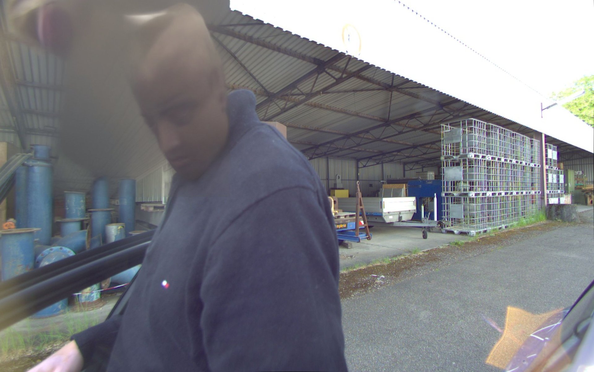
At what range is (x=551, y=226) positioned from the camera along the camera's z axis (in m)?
11.3

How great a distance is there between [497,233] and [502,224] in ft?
3.59

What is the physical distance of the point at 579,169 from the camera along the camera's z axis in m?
26.9

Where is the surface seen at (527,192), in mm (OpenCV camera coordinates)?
(9901, 386, 12995)

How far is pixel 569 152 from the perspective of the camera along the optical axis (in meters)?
33.5

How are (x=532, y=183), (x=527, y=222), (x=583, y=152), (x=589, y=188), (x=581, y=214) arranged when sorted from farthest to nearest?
(x=583, y=152) > (x=589, y=188) > (x=581, y=214) > (x=532, y=183) > (x=527, y=222)

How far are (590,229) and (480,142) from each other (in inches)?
202

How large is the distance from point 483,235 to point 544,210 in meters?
6.56

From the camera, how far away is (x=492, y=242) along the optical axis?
26.4ft

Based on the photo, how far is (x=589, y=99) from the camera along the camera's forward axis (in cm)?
4472

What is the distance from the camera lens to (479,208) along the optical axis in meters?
11.2

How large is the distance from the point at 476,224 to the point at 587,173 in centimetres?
2468

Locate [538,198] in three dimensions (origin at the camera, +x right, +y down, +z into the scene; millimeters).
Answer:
(11308, 726, 14160)

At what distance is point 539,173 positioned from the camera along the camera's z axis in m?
13.6

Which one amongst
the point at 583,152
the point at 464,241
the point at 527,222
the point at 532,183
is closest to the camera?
the point at 464,241

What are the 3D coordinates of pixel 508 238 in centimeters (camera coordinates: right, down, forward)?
(614, 153, 876)

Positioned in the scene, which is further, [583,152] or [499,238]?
[583,152]

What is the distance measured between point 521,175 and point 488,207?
510cm

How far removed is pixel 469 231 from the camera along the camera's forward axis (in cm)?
962

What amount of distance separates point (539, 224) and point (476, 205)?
3821 mm

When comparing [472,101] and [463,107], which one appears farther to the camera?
[463,107]

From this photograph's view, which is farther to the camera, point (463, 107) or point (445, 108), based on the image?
point (445, 108)

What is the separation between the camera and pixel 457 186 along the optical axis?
10.5 meters
